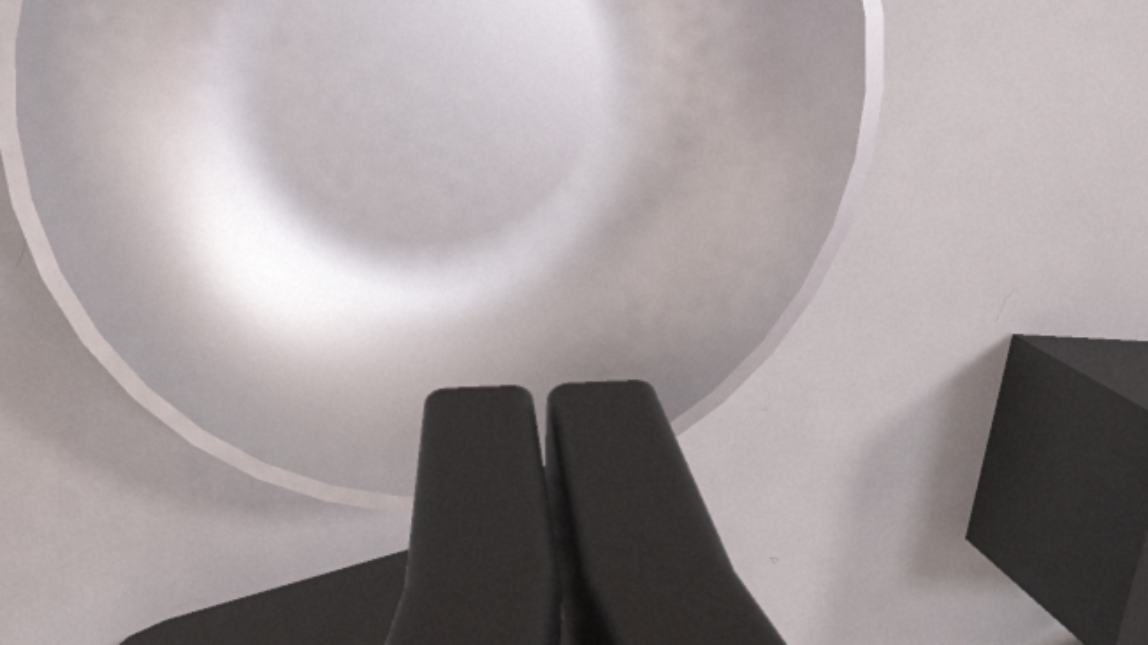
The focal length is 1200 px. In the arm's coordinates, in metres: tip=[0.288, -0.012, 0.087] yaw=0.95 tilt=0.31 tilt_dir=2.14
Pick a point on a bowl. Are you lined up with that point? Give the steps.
Bowl: pixel (433, 109)
Where the gripper would land: (395, 174)
Gap right in the image ≈ 0.007 m
Gap up in the image ≈ 0.012 m
Image right, in the arm's axes = (cos(yaw), sin(yaw)) = (cos(0.95), sin(0.95)) = (0.582, 0.813)
Image up, in the arm's axes = (-sin(yaw), cos(yaw)) = (-0.813, 0.582)
Move = gap right × image right + gap up × image up = 0.007 × (0.582, 0.813) + 0.012 × (-0.813, 0.582) = (-0.006, 0.013) m
Target = tip + move = (0.288, -0.012) + (-0.006, 0.013) = (0.282, 0.001) m
Distance to move = √((-0.006)² + 0.013²) = 0.014 m
Lined up (within 0.02 m)? 0.014 < 0.02, so yes
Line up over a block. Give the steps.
Block: pixel (1087, 485)
Where the gripper would land: (395, 174)
Gap right in the image ≈ 0.123 m
Gap up in the image ≈ -0.061 m
Image right, in the arm's axes = (cos(yaw), sin(yaw)) = (cos(0.95), sin(0.95)) = (0.582, 0.813)
Image up, in the arm's axes = (-sin(yaw), cos(yaw)) = (-0.813, 0.582)
Move = gap right × image right + gap up × image up = 0.123 × (0.582, 0.813) + (-0.061) × (-0.813, 0.582) = (0.121, 0.064) m
Target = tip + move = (0.288, -0.012) + (0.121, 0.064) = (0.409, 0.052) m
Distance to move = √(0.121² + 0.064²) = 0.137 m
Lined up already (within 0.02 m)? 0.137 ≥ 0.02, so no
